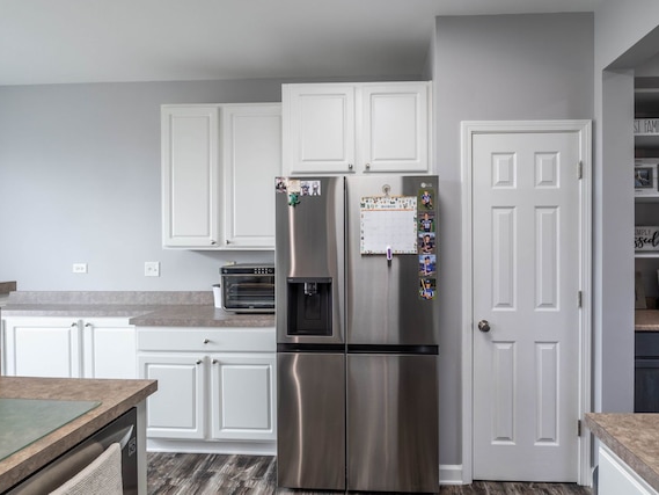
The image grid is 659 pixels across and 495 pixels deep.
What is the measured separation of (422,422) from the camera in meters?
2.17

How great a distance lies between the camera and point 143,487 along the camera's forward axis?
1.32 metres

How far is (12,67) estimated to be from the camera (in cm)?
308

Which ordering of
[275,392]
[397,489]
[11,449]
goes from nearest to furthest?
[11,449] < [397,489] < [275,392]

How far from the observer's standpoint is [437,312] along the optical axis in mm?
2163

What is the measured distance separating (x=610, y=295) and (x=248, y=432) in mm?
2247

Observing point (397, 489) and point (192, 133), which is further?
point (192, 133)

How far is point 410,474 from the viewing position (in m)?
2.18

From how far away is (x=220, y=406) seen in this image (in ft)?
8.55

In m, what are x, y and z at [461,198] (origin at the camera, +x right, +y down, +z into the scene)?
(0.74, -0.27, 2.30)

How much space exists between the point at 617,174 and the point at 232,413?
2.61 metres

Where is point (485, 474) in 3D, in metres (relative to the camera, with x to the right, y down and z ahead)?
(0.88, 1.28, 2.31)

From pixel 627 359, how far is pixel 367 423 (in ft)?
4.68

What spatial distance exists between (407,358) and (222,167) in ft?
5.87

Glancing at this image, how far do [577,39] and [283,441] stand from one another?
2728mm

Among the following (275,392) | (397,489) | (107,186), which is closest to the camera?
(397,489)

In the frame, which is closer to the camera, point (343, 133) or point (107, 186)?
point (343, 133)

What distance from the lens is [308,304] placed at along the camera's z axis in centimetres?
228

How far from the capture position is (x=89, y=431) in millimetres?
1049

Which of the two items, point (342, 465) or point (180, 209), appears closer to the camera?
point (342, 465)

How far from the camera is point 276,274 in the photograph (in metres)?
2.26

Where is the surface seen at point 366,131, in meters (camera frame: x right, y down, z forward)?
(0.22, -0.69, 2.46)

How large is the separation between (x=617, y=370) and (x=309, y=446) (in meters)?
1.70
